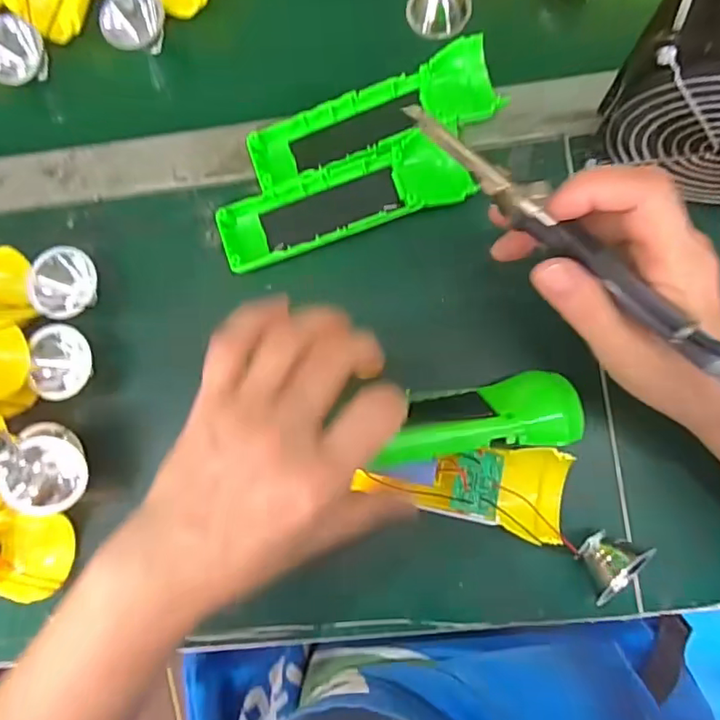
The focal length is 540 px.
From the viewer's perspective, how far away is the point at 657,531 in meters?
0.318

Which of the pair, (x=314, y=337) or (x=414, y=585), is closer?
(x=314, y=337)

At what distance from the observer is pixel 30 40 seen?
1.245 feet

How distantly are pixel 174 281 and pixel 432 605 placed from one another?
26.5 cm

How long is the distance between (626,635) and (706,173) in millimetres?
301

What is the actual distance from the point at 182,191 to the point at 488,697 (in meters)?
0.347

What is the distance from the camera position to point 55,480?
12.39 inches

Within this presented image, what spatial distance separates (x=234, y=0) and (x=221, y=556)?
1.366 ft

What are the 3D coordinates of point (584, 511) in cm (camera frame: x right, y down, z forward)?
(13.9, 9.4, 33.2)

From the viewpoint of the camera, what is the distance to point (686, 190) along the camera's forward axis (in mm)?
323

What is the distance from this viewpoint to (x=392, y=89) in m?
0.349

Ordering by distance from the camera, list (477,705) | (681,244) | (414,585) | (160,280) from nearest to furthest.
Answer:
(681,244)
(477,705)
(414,585)
(160,280)

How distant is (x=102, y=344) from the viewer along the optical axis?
0.355 metres

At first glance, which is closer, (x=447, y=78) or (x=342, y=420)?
(x=342, y=420)

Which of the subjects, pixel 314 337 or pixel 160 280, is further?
pixel 160 280

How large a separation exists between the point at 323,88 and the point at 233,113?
0.084m

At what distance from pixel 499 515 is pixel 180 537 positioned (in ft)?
0.559

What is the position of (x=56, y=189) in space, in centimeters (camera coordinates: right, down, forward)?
(-21.0, -11.8, 37.6)

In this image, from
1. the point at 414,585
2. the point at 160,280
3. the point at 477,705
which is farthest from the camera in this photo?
the point at 160,280

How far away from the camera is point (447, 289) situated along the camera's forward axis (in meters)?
0.347

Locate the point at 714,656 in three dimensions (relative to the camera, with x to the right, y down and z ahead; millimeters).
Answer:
(287, 240, 432)

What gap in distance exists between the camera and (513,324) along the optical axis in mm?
341

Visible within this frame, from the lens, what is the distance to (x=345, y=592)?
324 mm
